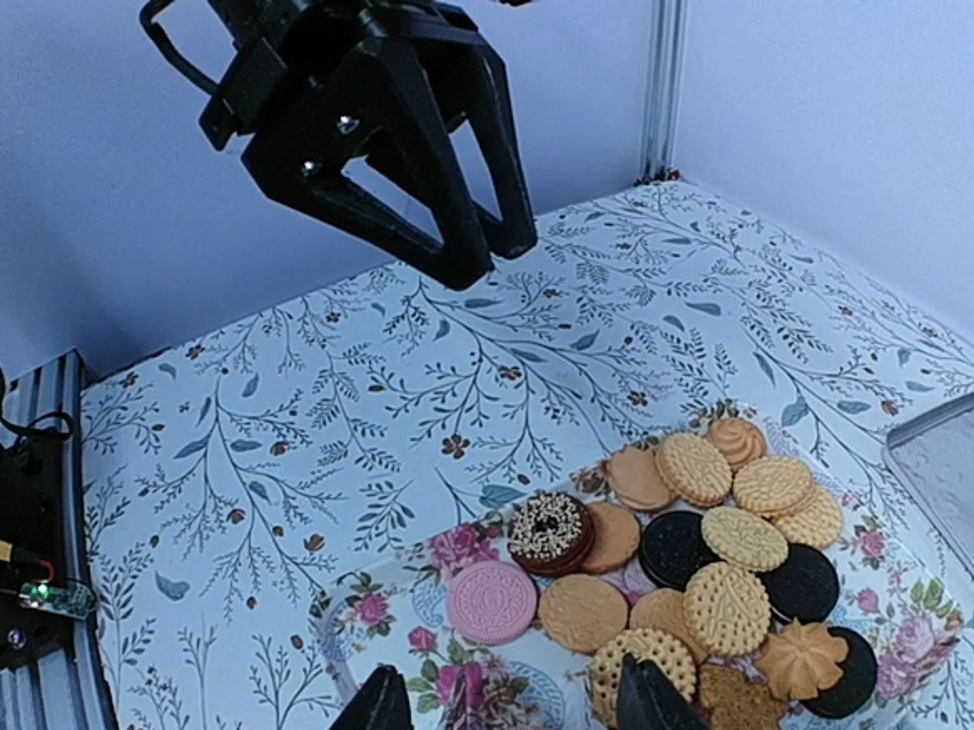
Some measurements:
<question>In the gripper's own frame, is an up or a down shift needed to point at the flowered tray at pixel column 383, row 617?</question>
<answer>Move down.</answer>
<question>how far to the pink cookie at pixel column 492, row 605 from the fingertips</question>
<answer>About 0.175 meters.</answer>
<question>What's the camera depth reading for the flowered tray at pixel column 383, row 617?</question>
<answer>It's roughly 0.264 meters from the lens.</answer>
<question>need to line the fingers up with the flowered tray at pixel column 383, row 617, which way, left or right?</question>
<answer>Left, no doubt.</answer>
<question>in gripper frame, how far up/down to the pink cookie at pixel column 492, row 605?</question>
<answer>It's 0.115 meters down.</answer>
